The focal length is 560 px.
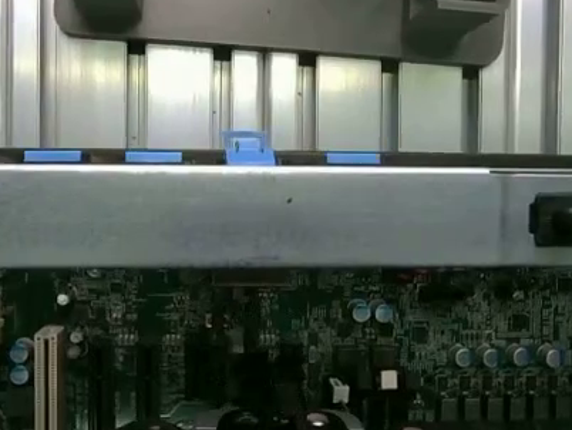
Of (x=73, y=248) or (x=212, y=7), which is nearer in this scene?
(x=73, y=248)

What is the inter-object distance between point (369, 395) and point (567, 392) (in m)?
0.094

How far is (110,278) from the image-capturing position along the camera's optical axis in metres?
0.234

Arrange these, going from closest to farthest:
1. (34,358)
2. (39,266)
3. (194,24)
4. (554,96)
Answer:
(39,266) < (34,358) < (194,24) < (554,96)

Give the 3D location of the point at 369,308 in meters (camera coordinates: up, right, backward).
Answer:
(-0.040, 0.035, -0.242)

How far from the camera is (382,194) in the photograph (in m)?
0.095

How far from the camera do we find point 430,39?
26.4cm

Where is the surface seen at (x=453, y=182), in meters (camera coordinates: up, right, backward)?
(0.005, 0.028, -0.097)

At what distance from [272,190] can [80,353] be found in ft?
0.568

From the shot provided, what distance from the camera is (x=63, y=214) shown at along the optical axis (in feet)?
0.289

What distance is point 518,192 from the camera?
99mm

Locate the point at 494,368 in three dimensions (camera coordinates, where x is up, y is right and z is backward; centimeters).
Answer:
(-6.8, 9.2, -25.8)

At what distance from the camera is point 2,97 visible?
0.245m

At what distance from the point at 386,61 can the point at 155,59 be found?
109mm

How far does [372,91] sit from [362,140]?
2.4 centimetres

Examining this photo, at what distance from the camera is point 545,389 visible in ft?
0.861

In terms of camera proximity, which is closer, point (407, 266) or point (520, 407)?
point (407, 266)

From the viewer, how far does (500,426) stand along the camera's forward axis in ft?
0.850

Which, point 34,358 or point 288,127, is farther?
point 288,127

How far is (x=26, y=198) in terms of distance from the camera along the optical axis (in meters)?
0.087

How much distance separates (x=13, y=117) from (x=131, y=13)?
0.072m

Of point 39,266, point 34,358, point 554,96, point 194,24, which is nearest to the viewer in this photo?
point 39,266

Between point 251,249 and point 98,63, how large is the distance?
0.634 ft
